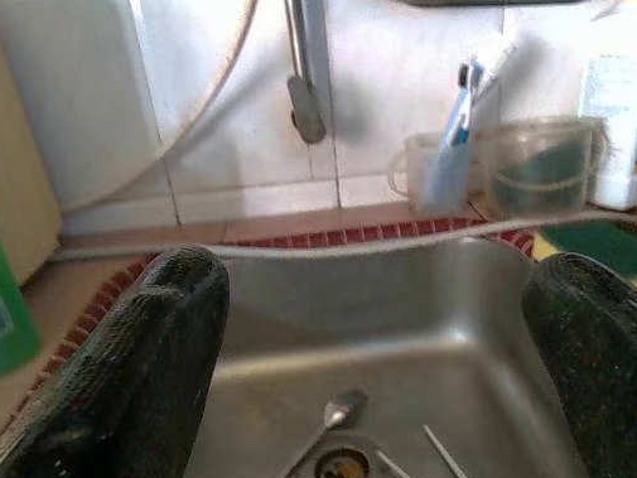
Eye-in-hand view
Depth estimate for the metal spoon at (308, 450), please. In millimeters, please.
493 millimeters
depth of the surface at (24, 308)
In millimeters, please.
390 millimeters
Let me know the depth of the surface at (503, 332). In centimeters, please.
52.9 centimeters
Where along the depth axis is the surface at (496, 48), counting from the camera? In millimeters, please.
473 millimeters
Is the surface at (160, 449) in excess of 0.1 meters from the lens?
no
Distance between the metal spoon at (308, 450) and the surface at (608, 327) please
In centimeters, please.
46.4 centimeters
